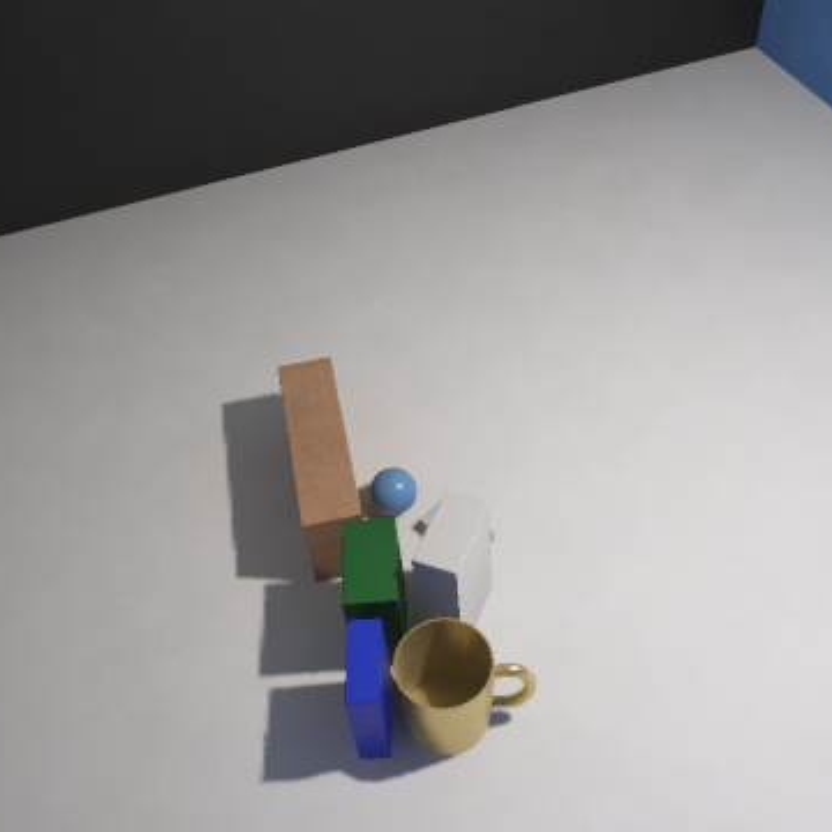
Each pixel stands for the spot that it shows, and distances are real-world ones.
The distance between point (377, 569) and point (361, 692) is 9.6 centimeters.
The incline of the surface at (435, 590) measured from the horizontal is 90 degrees.
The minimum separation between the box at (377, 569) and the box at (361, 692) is 0.9 centimeters.
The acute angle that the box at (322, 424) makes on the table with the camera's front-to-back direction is 6 degrees.
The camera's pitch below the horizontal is 48 degrees.
